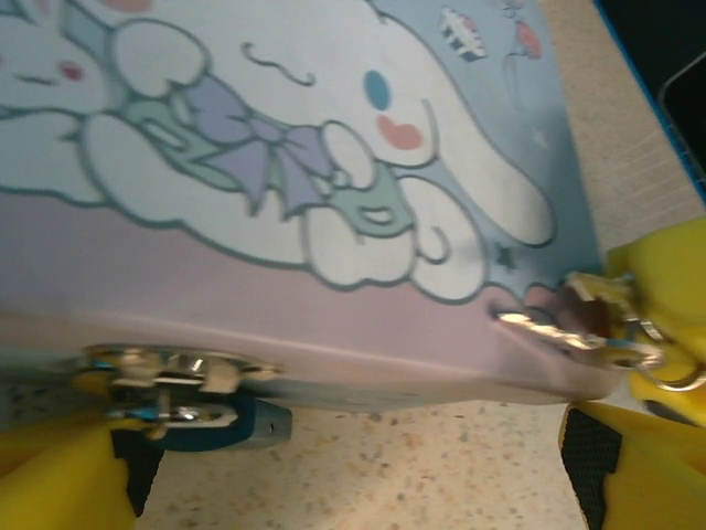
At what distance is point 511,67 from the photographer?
10.4 centimetres

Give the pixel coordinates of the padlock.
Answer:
(245, 432)

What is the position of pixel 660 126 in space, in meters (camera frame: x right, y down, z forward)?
(0.334, -0.150, 0.461)

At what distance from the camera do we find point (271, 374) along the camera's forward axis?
0.199 feet

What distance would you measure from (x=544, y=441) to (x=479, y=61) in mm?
155

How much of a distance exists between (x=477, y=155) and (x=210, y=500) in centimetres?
10.0

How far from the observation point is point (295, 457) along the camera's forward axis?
0.389ft

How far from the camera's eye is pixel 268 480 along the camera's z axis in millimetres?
113

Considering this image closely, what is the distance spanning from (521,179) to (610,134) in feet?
1.123

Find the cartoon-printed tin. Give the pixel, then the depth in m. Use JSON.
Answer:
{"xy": [332, 166], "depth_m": 0.060}

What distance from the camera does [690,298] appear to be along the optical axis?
68 millimetres

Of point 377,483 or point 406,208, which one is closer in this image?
point 406,208

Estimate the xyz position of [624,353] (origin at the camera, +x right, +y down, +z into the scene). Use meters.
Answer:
(0.049, 0.016, 0.076)

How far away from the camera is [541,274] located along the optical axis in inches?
3.12

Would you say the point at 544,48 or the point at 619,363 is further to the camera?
the point at 544,48

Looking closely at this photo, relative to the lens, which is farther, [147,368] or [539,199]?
[539,199]

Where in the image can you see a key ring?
[676, 385]

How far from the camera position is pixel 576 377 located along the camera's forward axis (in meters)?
0.078

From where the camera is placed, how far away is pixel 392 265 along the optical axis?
0.060 m

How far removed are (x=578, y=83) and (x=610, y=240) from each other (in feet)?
0.517
